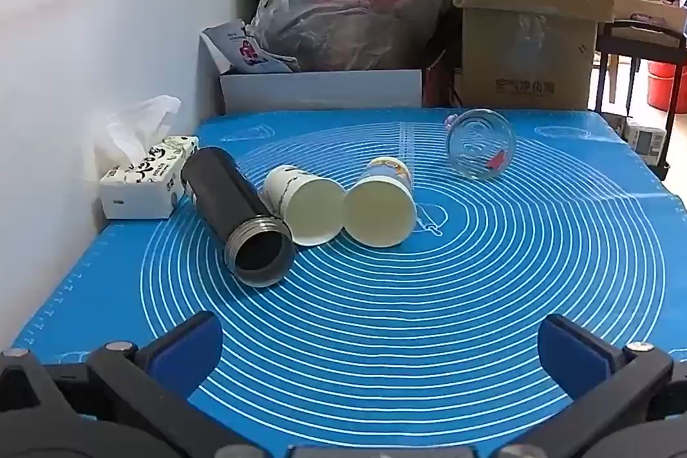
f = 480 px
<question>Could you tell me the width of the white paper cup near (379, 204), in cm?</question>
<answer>6.5</answer>
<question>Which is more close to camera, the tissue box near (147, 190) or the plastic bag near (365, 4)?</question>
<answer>tissue box</answer>
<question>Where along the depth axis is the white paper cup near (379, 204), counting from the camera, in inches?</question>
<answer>17.7</answer>
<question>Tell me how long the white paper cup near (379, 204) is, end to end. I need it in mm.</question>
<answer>95</answer>
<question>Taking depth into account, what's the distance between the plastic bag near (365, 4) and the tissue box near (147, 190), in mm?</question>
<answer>517</answer>
